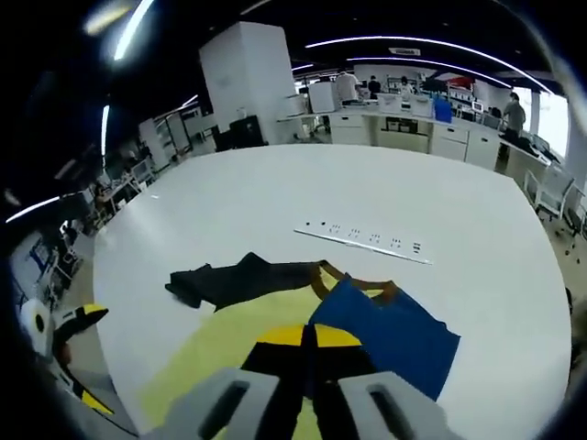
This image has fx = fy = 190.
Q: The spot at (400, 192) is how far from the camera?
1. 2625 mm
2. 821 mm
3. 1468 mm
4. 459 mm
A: 4
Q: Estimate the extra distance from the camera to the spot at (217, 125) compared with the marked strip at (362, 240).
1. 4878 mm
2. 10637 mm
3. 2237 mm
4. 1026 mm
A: 3
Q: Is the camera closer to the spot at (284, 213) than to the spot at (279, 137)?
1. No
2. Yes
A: 2
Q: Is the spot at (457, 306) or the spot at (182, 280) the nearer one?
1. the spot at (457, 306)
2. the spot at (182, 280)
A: 1
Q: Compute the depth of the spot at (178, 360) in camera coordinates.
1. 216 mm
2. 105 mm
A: 1
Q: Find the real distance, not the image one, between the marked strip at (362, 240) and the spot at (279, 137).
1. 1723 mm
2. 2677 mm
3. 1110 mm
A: 2
